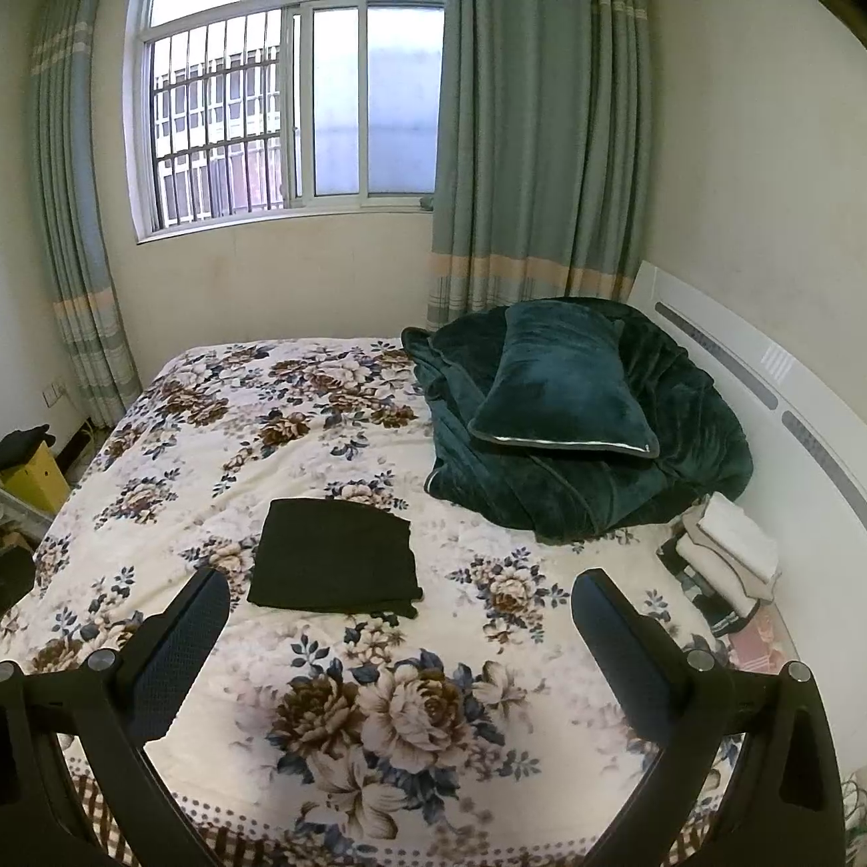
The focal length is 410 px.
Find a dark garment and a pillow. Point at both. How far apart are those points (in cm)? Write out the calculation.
Dark garment: pixel (327, 555), depth ≈ 73.9 cm
Pillow: pixel (560, 389), depth ≈ 94.3 cm
Offset across the image ≈ 62.4 cm
Depth offset = 94.3 - 73.9 = 20.4 cm
Straight-line distance = sqrt(offset across the image^2 + depth offset^2) = sqrt(62.4^2 + 20.4^2) = 65.6 cm
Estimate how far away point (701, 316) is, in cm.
121.2
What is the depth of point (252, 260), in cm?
167.4
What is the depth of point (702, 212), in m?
1.112
